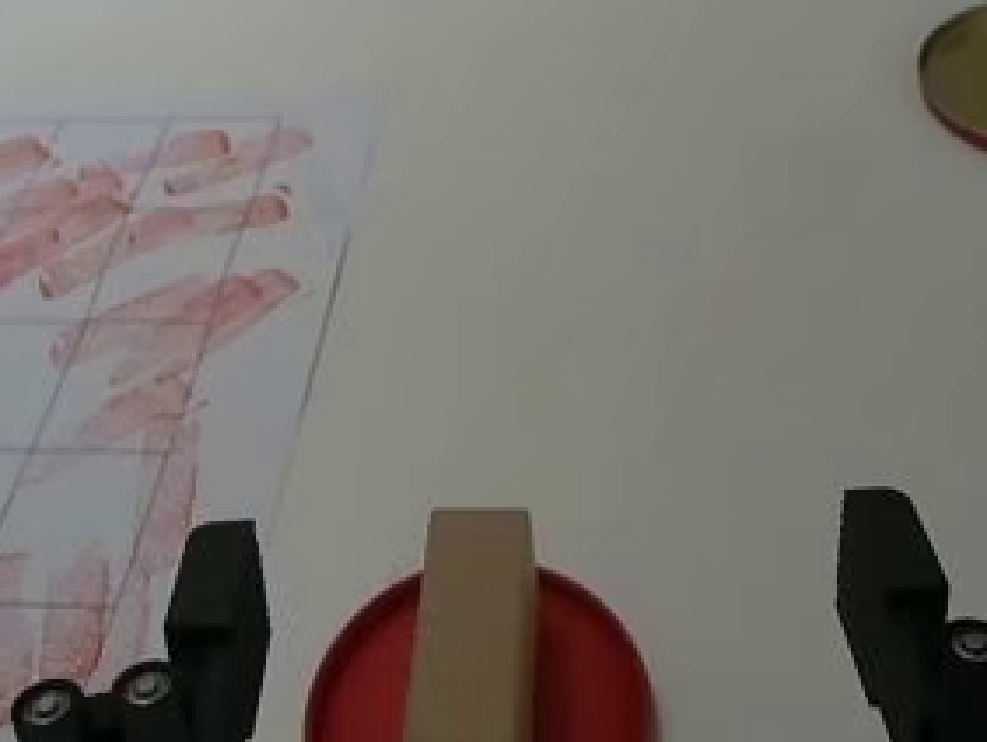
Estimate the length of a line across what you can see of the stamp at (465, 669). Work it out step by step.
True size ≈ 2.1 cm
Edges: (412, 667), (534, 672)
Size in pixels = √((534 - 412)² + (672 - 667)²) = 122 px
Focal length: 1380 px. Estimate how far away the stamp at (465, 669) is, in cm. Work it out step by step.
Depth = focal length · true size / size in pixels = 1380 · 2.1 / 122 = 23.8 cm
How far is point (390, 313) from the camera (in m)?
0.349
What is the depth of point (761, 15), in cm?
42.4
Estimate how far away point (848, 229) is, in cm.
35.8
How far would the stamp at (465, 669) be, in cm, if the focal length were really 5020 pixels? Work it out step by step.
Depth = focal length · true size / size in pixels = 5020 · 2.1 / 122 = 86.4 cm
